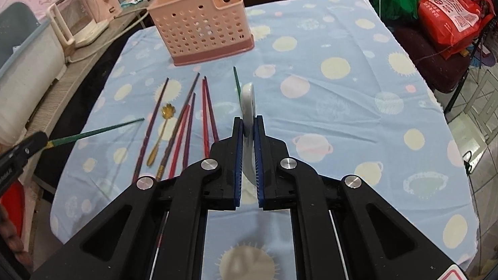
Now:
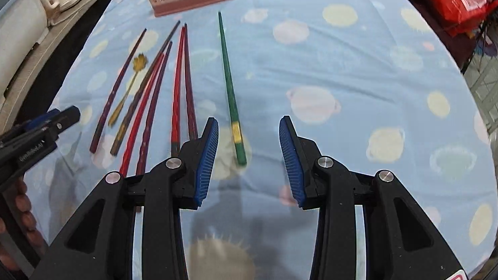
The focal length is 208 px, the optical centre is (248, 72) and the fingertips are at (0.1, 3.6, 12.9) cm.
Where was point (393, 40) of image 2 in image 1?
[379, 87]
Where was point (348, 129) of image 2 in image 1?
[338, 165]
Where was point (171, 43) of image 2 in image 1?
[194, 95]
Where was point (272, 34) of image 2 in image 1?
[280, 89]
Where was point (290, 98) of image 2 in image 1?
[295, 143]
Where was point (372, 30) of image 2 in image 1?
[362, 80]
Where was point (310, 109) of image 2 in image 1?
[310, 151]
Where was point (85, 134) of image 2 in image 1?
[122, 171]
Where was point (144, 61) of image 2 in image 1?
[172, 110]
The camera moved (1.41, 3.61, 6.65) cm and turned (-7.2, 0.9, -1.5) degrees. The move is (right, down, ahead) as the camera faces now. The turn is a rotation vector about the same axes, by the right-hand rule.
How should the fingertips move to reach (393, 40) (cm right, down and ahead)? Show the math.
Same point in image 1: (379, 87)
Lens distortion: too large to triangulate
Depth by eye: about 22.0 cm
Right of the camera: about 18.8 cm
Down from the camera: about -4.2 cm
Offset = (right, down, depth) - fingertips = (18.8, -4.2, 22.0) - (0.1, 3.6, 12.9) = (18.7, -7.8, 9.1) cm
Between the fingers? no
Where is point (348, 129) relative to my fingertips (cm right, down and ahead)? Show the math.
Same point in image 1: (338, 165)
Lens distortion: too large to triangulate
Depth by eye: about 16.4 cm
Right of the camera: about 8.8 cm
Down from the camera: about 5.0 cm
Offset = (right, down, depth) - fingertips = (8.8, 5.0, 16.4) - (0.1, 3.6, 12.9) = (8.7, 1.4, 3.5) cm
Between the fingers? no
